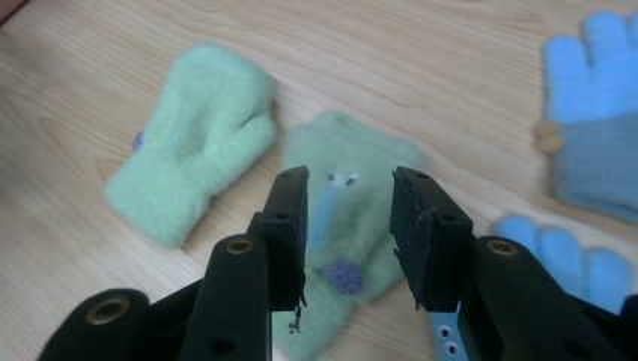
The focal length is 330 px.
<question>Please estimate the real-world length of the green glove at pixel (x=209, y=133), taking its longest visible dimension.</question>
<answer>10.7 centimetres.</answer>
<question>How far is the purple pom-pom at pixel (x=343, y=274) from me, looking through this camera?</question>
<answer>14.2 centimetres.</answer>
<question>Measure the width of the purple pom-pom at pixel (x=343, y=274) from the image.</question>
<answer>1.8 centimetres.</answer>
